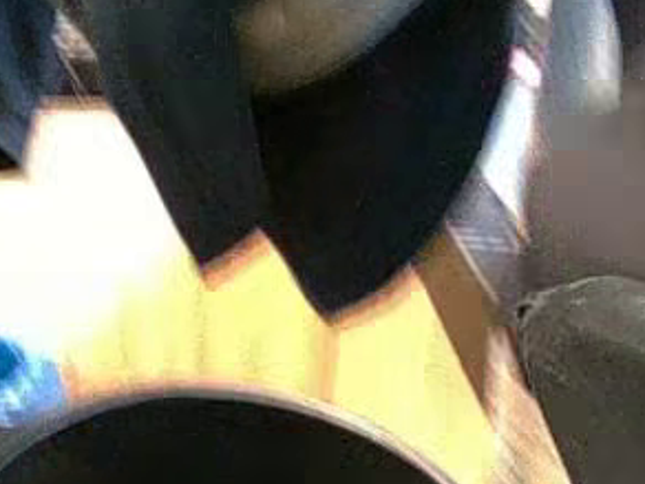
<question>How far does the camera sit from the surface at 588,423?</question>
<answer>approximately 0.087 m</answer>
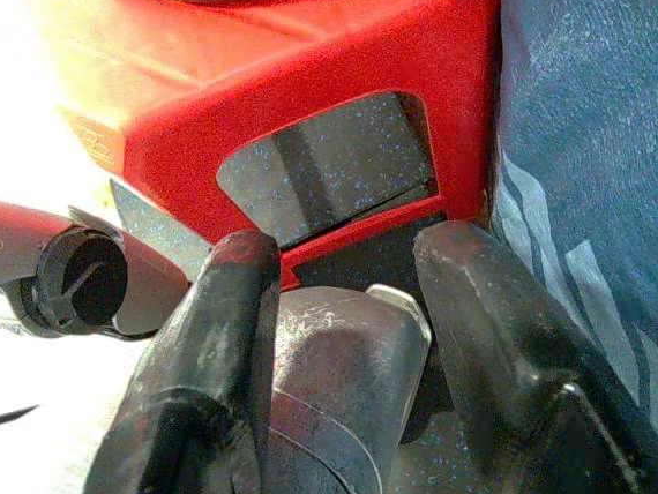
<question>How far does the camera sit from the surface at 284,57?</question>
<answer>approximately 0.267 m</answer>
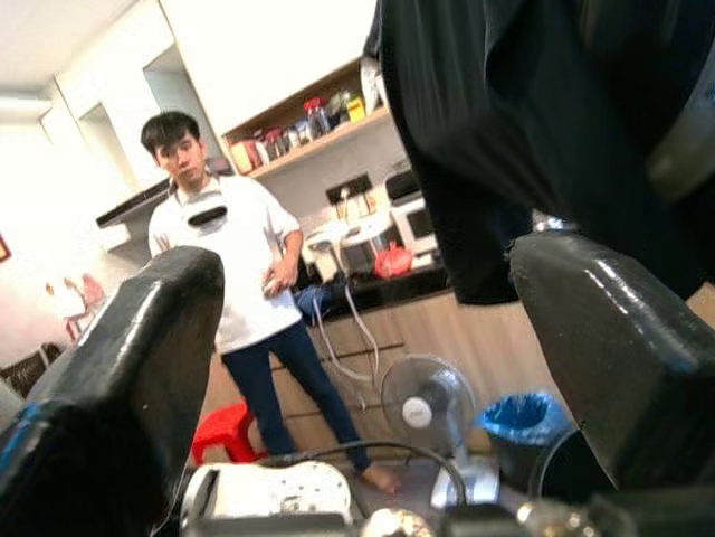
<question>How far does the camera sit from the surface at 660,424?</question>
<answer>approximately 0.062 m</answer>
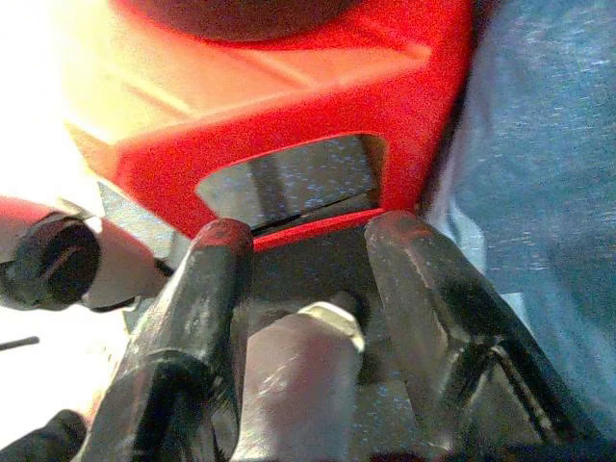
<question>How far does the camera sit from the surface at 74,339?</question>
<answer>approximately 0.746 m</answer>
